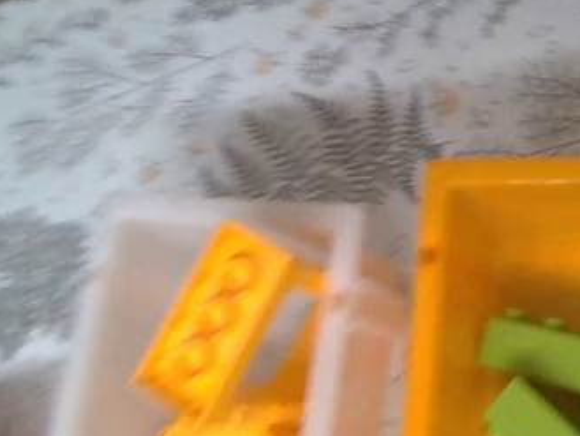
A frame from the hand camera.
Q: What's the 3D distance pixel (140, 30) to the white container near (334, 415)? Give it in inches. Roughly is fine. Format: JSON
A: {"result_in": 11}
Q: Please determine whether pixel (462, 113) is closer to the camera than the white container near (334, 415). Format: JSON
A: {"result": false}
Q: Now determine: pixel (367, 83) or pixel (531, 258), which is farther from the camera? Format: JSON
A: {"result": "pixel (367, 83)"}
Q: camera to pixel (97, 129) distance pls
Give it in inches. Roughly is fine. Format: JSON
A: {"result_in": 17}
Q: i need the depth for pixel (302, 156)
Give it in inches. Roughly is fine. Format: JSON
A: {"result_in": 14}
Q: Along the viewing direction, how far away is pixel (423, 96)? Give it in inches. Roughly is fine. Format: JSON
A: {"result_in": 13}
